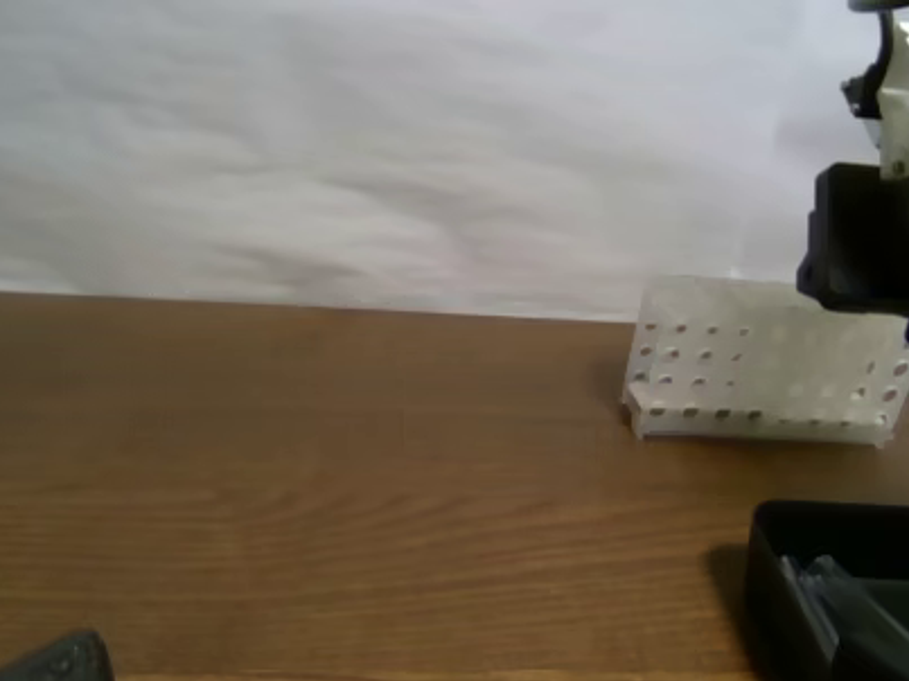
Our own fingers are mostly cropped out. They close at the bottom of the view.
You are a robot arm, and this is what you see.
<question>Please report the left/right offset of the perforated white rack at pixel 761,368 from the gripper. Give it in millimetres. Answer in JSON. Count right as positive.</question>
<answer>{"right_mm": 169}</answer>
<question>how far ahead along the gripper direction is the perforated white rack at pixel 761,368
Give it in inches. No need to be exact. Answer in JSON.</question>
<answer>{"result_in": 15}</answer>
